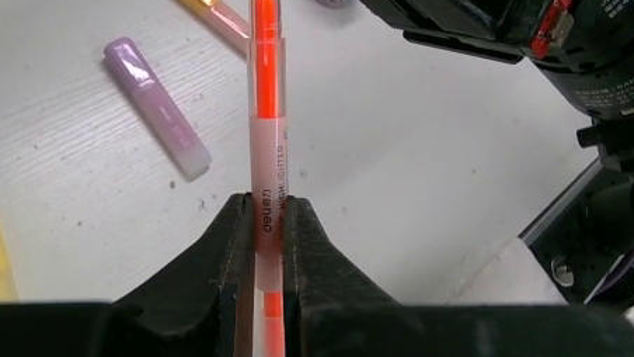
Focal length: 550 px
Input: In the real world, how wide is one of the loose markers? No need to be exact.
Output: 3 cm
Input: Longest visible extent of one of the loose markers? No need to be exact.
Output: 12 cm
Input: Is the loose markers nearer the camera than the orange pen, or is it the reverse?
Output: the orange pen
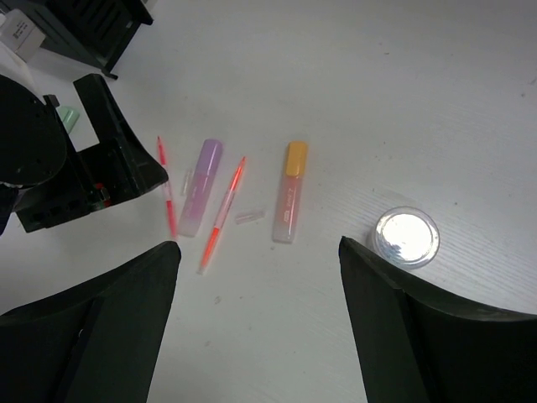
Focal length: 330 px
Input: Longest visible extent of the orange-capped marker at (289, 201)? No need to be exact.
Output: 12 cm
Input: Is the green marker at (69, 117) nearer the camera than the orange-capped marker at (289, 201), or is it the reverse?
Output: the orange-capped marker
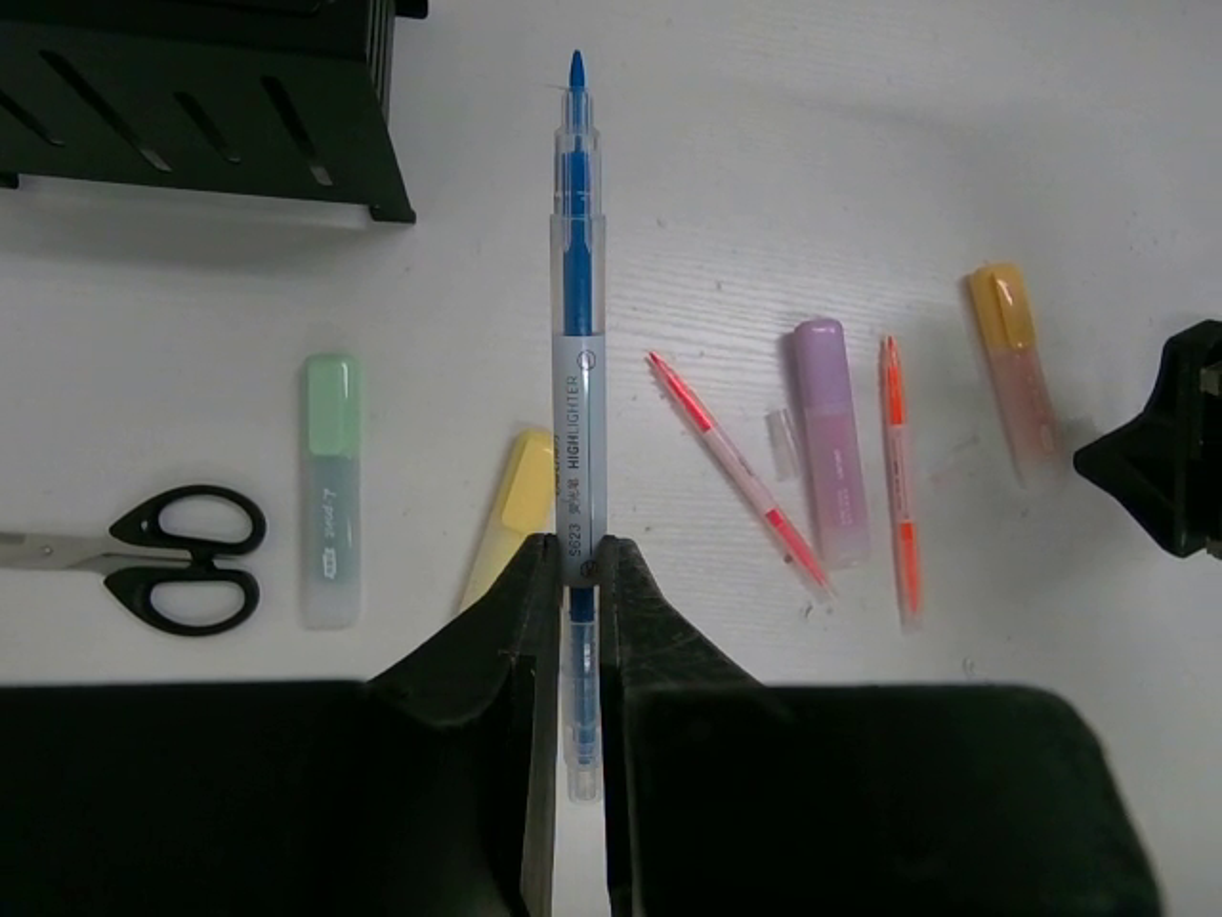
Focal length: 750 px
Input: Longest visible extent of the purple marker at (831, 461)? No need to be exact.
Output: 12 cm
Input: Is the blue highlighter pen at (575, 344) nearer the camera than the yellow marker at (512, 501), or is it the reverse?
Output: the blue highlighter pen
